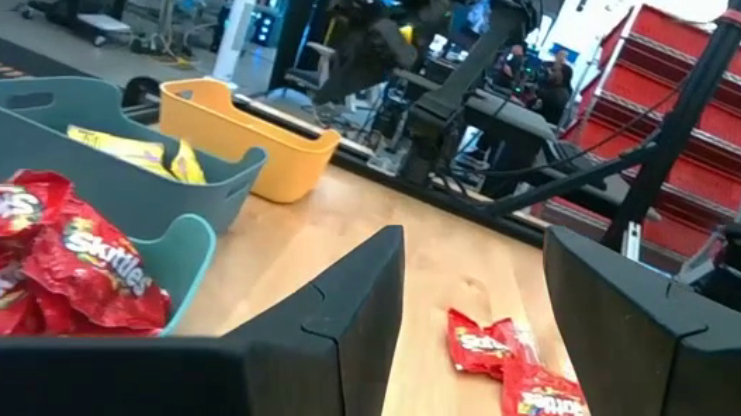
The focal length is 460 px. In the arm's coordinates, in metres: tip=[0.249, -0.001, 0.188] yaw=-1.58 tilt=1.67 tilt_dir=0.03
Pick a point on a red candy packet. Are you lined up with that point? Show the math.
Red candy packet: pixel (540, 394)
Going straight down, the gripper lands: below the image
Error right in the image ≈ 0.162 m
Error up in the image ≈ 0.224 m
Image right, in the arm's axes = (cos(yaw), sin(yaw)) = (cos(-1.58), sin(-1.58)) = (-0.009, -1.000)
Image up, in the arm's axes = (-sin(yaw), cos(yaw)) = (1.000, -0.009)
Move = error right × image right + error up × image up = 0.162 × (-0.009, -1.000) + 0.224 × (1.000, -0.009) = (0.223, -0.164) m
Target = tip + move = (0.249, -0.001) + (0.223, -0.164) = (0.472, -0.165) m
Length of the move = √(0.223² + (-0.164)²) = 0.277 m
Lined up (within 0.02 m)? 0.277 ≥ 0.02, so no
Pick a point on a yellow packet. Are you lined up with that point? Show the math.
Yellow packet: pixel (184, 165)
Going straight down, the gripper lands: below the image
Error right in the image ≈ -0.198 m
Error up in the image ≈ 0.294 m
Image right, in the arm's axes = (cos(yaw), sin(yaw)) = (cos(-1.58), sin(-1.58)) = (-0.009, -1.000)
Image up, in the arm's axes = (-sin(yaw), cos(yaw)) = (1.000, -0.009)
Move = error right × image right + error up × image up = -0.198 × (-0.009, -1.000) + 0.294 × (1.000, -0.009) = (0.296, 0.195) m
Target = tip + move = (0.249, -0.001) + (0.296, 0.195) = (0.545, 0.194) m
Length of the move = √(0.296² + 0.195²) = 0.354 m
Lined up (within 0.02 m)? 0.354 ≥ 0.02, so no
